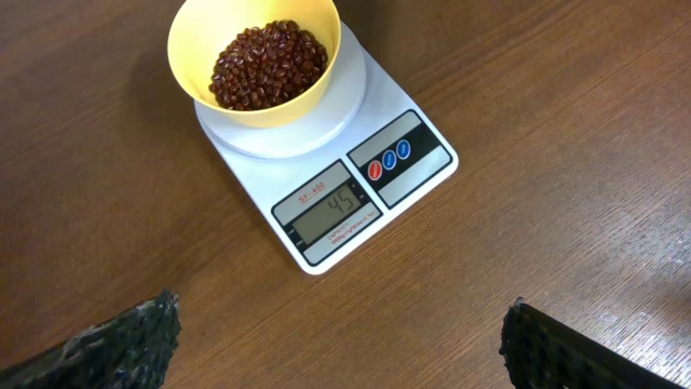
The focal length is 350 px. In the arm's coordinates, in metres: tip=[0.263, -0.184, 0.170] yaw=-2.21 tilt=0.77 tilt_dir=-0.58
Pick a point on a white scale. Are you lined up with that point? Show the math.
White scale: at (335, 171)
Where the gripper would land if it went straight down: (356, 314)
Gap right in the picture ≈ -0.017 m
Gap up in the picture ≈ 0.106 m
Picture right, in the arm's axes = (cos(yaw), sin(yaw)) = (cos(-2.21), sin(-2.21)) = (-0.597, -0.803)
Picture up, in the arm's axes = (-sin(yaw), cos(yaw)) = (0.803, -0.597)
Move = gap right * picture right + gap up * picture up = -0.017 * (-0.597, -0.803) + 0.106 * (0.803, -0.597) = (0.095, -0.050) m
Goal = tip + move = (0.263, -0.184) + (0.095, -0.050) = (0.358, -0.234) m
Length of the move = sqrt(0.095^2 + (-0.050)^2) = 0.107 m
Lined up (within 0.02 m)? 0.107 >= 0.02, so no
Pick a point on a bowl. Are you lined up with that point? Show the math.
Bowl: at (209, 21)
Where the gripper would land if it went straight down: (356, 314)
Gap right in the picture ≈ -0.110 m
Gap up in the picture ≈ 0.210 m
Picture right, in the arm's axes = (cos(yaw), sin(yaw)) = (cos(-2.21), sin(-2.21)) = (-0.597, -0.803)
Picture up, in the arm's axes = (-sin(yaw), cos(yaw)) = (0.803, -0.597)
Move = gap right * picture right + gap up * picture up = -0.110 * (-0.597, -0.803) + 0.210 * (0.803, -0.597) = (0.234, -0.037) m
Goal = tip + move = (0.263, -0.184) + (0.234, -0.037) = (0.497, -0.221) m
Length of the move = sqrt(0.234^2 + (-0.037)^2) = 0.237 m
Lined up (within 0.02 m)? 0.237 >= 0.02, so no
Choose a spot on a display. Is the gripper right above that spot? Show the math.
Display: at (339, 204)
Where the gripper would land if it went straight down: (356, 314)
Gap right in the picture ≈ -0.013 m
Gap up in the picture ≈ 0.080 m
Picture right, in the arm's axes = (cos(yaw), sin(yaw)) = (cos(-2.21), sin(-2.21)) = (-0.597, -0.803)
Picture up, in the arm's axes = (-sin(yaw), cos(yaw)) = (0.803, -0.597)
Move = gap right * picture right + gap up * picture up = -0.013 * (-0.597, -0.803) + 0.080 * (0.803, -0.597) = (0.072, -0.037) m
Goal = tip + move = (0.263, -0.184) + (0.072, -0.037) = (0.335, -0.221) m
Length of the move = sqrt(0.072^2 + (-0.037)^2) = 0.081 m
Lined up (within 0.02 m)? 0.081 >= 0.02, so no
